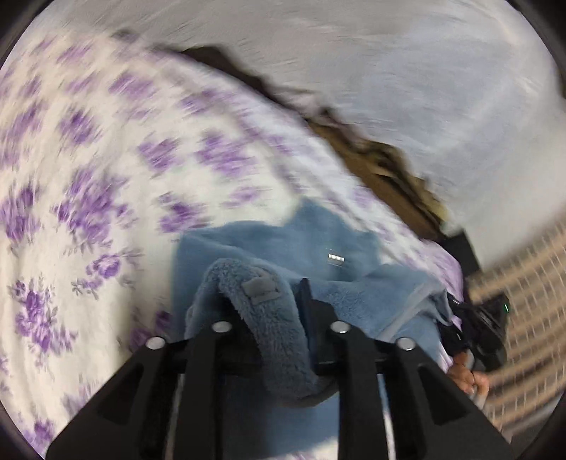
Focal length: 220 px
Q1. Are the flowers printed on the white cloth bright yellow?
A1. No, they're purple.

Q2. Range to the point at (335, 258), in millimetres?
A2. 227 mm

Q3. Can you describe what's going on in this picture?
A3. A black gripper is over a crumpled blue piece of fabric lying on a white cloth with a purple floral print, with another gripper at the right edge of the fabric.

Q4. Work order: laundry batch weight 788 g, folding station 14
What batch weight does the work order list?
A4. 788 g

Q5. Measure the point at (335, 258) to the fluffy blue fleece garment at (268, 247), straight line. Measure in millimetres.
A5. 87 mm

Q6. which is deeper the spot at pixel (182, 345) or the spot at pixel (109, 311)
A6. The spot at pixel (109, 311)

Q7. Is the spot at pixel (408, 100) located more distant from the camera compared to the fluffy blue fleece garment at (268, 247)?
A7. Yes

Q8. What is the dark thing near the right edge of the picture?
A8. Another black robotic gripper

